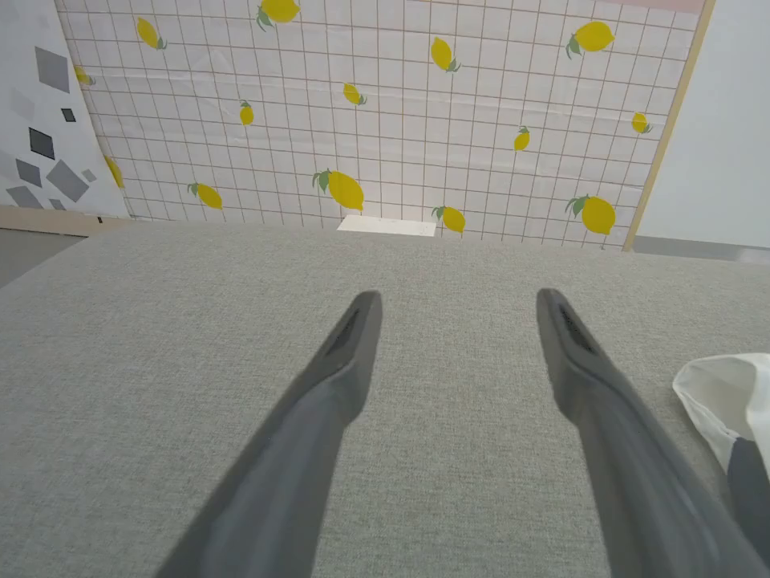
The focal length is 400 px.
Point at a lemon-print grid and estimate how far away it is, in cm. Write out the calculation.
Location: (422, 143)
Edge pixels: (91, 107), (663, 126)
Size in the image = sqrt((663 - 91)^2 + (126 - 107)^2) = 572 px
Real size ≈ 118.0 cm
Distance = focal length * real size / size in the image = 400 * 118.0 / 572 = 82.5 cm
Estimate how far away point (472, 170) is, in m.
0.843
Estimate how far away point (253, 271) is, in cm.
33.8
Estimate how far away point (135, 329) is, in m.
0.272
